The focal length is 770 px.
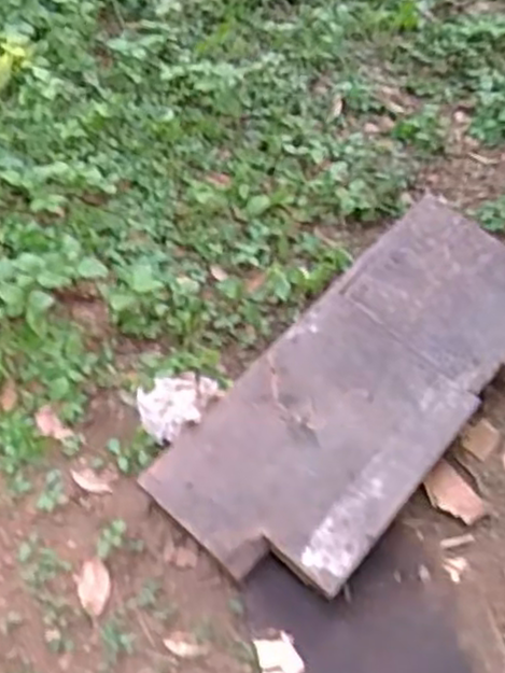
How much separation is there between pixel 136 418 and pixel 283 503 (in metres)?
0.253

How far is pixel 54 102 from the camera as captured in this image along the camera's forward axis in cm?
127.8

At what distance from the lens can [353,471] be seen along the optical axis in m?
1.032

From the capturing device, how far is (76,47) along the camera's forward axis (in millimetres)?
1308

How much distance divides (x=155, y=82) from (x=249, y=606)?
0.880 metres

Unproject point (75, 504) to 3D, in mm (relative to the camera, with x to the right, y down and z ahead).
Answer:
(-235, 221, 1037)

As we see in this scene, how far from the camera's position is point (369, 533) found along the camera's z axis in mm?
994

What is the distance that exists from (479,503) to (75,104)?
0.906 m

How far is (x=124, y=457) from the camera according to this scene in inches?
42.22

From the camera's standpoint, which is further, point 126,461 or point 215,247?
point 215,247

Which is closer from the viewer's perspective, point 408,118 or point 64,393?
point 64,393

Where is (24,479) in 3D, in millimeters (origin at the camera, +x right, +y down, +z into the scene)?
(-304, 189, 1034)

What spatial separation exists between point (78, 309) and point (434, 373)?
539 millimetres

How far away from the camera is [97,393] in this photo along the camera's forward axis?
3.675 feet

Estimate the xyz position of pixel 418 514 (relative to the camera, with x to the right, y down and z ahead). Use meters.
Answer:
(0.226, 0.240, 1.085)

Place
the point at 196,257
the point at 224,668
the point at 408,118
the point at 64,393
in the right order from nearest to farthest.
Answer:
the point at 224,668 → the point at 64,393 → the point at 196,257 → the point at 408,118

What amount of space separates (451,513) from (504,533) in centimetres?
7.5

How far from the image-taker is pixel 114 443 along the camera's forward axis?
1.083m

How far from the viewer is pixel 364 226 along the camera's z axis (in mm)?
1290

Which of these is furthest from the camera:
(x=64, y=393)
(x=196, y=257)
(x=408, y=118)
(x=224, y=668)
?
(x=408, y=118)

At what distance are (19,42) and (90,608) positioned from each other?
3.075 feet

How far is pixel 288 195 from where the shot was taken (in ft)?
4.265

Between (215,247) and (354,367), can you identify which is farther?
(215,247)
